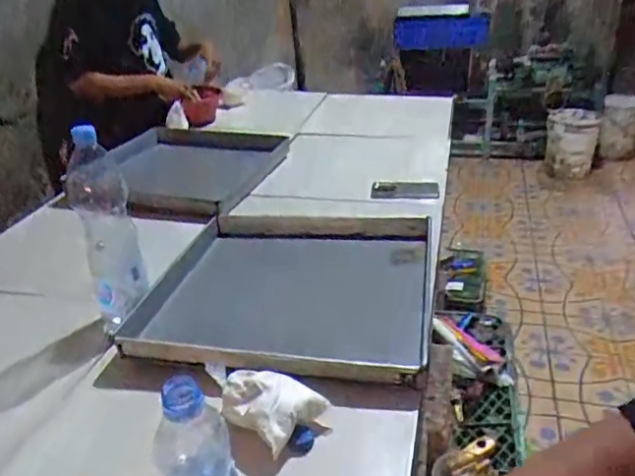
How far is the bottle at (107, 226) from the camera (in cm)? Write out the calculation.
Endpoints: (74, 126), (127, 315)
Physical size ≈ 31.4 cm
Size in pixels = √((127 − 74)² + (315 − 126)²) = 196 px
Focal length ≈ 550 px
Distance = focal length × physical size ÷ size in pixels = 550 × 31.4 ÷ 196 = 88.1 cm
